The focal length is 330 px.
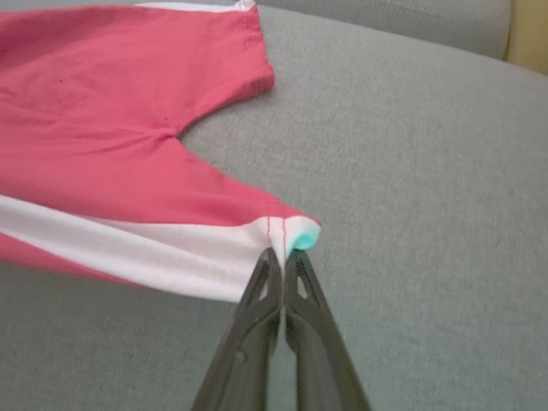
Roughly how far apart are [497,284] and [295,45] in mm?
275

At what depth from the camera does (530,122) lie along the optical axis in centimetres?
30.2

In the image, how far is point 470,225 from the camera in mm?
236

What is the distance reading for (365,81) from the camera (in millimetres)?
311

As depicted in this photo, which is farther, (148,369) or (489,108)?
(489,108)

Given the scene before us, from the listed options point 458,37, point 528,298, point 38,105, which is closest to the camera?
point 528,298

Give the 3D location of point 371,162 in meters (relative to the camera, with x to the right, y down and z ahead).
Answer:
(0.076, -0.033, 0.259)

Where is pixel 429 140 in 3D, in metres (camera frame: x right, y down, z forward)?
(0.129, -0.054, 0.276)

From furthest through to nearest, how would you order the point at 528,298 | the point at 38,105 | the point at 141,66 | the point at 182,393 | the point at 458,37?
the point at 458,37 > the point at 141,66 > the point at 38,105 > the point at 528,298 > the point at 182,393

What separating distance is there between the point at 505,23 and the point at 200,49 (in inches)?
17.45

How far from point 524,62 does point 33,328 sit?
2.068 ft

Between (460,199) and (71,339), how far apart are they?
28.2cm

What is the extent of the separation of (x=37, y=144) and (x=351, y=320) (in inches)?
9.69

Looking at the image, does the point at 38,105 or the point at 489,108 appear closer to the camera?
the point at 38,105

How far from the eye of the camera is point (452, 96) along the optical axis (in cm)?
31.0

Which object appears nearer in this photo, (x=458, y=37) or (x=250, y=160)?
(x=250, y=160)

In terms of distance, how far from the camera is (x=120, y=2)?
0.368 m

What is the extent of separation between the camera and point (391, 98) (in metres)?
0.301

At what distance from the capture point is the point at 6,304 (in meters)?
0.202

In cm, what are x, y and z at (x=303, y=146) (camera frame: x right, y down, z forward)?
(2.3, -4.5, 26.2)

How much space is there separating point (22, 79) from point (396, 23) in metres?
0.450

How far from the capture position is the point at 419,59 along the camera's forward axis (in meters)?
0.344

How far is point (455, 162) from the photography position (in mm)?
265
